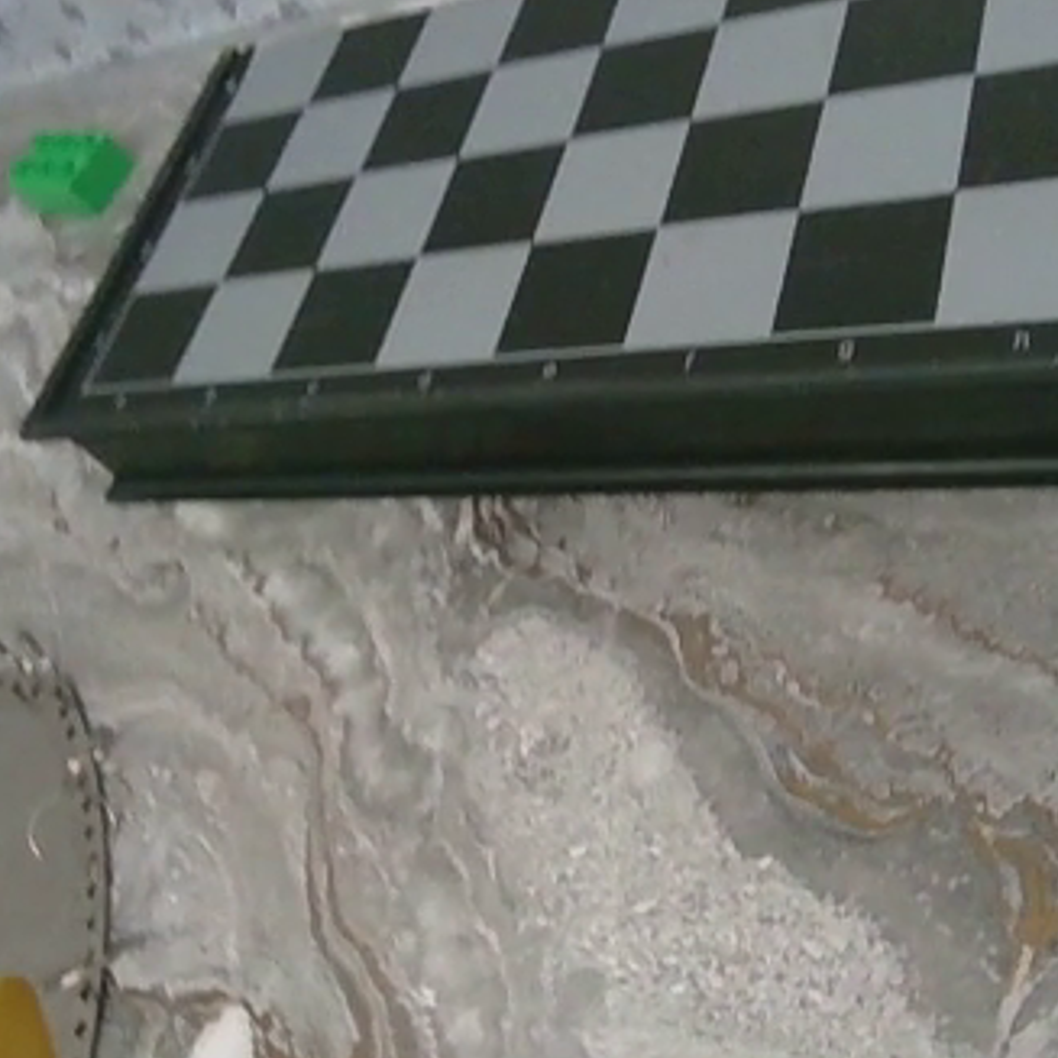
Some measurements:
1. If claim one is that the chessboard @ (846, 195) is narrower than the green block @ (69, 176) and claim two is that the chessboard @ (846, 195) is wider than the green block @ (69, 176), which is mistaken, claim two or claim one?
Claim one.
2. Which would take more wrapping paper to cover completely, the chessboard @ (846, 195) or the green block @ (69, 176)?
The chessboard.
